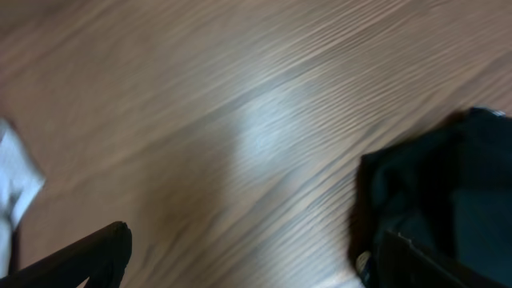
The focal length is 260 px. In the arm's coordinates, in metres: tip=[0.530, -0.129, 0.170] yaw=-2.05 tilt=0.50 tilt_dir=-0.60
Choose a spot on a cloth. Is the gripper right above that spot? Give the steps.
Cloth: at (22, 179)
Where the gripper would land: (243, 183)
Error right in the image ≈ -0.209 m
Error up in the image ≈ 0.004 m
Image right, in the arm's axes = (cos(yaw), sin(yaw)) = (cos(-2.05), sin(-2.05)) = (-0.461, -0.887)
Image up, in the arm's axes = (-sin(yaw), cos(yaw)) = (0.887, -0.461)
Move = error right × image right + error up × image up = -0.209 × (-0.461, -0.887) + 0.004 × (0.887, -0.461) = (0.100, 0.184) m
New position = tip + move = (0.530, -0.129) + (0.100, 0.184) = (0.630, 0.055) m
Length of the move = √(0.100² + 0.184²) = 0.209 m
Lined up (within 0.02 m)? 0.209 ≥ 0.02, so no
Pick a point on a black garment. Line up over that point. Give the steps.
Black garment: at (436, 179)
Where the gripper would land: (243, 183)
Error right in the image ≈ 0.164 m
Error up in the image ≈ 0.011 m
Image right, in the arm's axes = (cos(yaw), sin(yaw)) = (cos(-2.05), sin(-2.05)) = (-0.461, -0.887)
Image up, in the arm's axes = (-sin(yaw), cos(yaw)) = (0.887, -0.461)
Move = error right × image right + error up × image up = 0.164 × (-0.461, -0.887) + 0.011 × (0.887, -0.461) = (-0.066, -0.151) m
New position = tip + move = (0.530, -0.129) + (-0.066, -0.151) = (0.464, -0.280) m
Length of the move = √((-0.066)² + (-0.151)²) = 0.165 m
Lined up before the move (within 0.02 m)? 0.165 ≥ 0.02, so no
